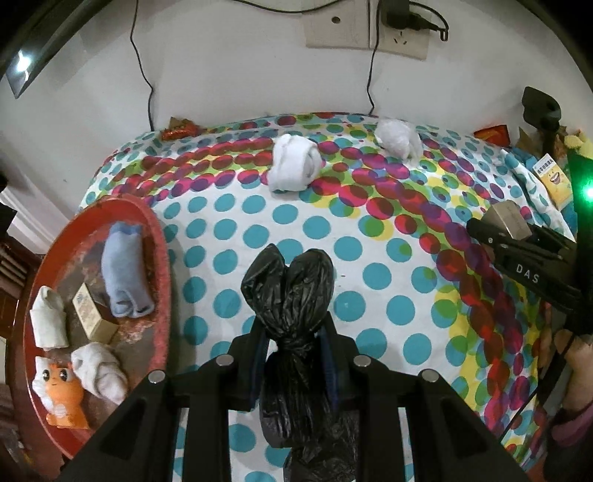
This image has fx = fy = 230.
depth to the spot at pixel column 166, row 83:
24 cm
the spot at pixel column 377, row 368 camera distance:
7 cm
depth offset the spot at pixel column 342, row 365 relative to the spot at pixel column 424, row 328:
-7 cm
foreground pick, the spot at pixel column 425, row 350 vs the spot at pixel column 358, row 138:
the spot at pixel column 425, row 350
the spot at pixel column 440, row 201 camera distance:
20 cm
